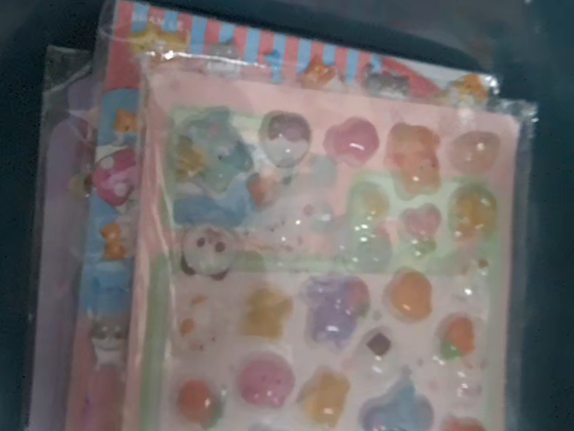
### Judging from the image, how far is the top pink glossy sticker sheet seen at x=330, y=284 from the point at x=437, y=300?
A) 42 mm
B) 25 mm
B

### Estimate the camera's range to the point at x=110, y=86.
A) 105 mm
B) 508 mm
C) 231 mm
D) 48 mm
A

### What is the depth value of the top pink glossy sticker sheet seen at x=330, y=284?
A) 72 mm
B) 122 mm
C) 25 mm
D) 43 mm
B

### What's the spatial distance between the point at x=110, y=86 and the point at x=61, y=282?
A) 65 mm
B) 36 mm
B

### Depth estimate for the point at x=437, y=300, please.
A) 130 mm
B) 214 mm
A

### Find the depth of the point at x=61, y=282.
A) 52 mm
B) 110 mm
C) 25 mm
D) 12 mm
B

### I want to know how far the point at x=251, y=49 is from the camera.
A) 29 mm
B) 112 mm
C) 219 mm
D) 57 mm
B

